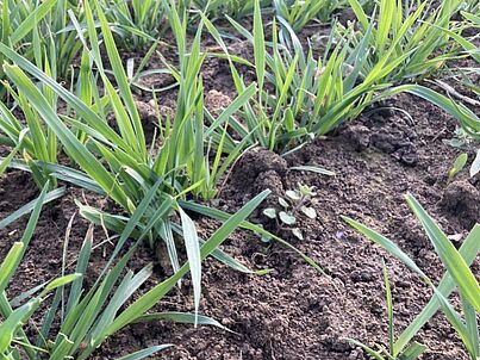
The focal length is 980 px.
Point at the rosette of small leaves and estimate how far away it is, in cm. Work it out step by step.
Position in the image: (293, 209)
Opposite edges: (279, 224), (315, 187)
Apparent size = sqrt((315 - 279)**2 + (224 - 187)**2) = 52 px
True size ~ 3.8 cm
Depth = focal length * true size / apparent size = 980 * 3.8 / 52 = 71.6 cm
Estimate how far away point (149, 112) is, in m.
0.815
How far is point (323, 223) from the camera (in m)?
0.733
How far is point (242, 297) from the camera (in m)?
0.675
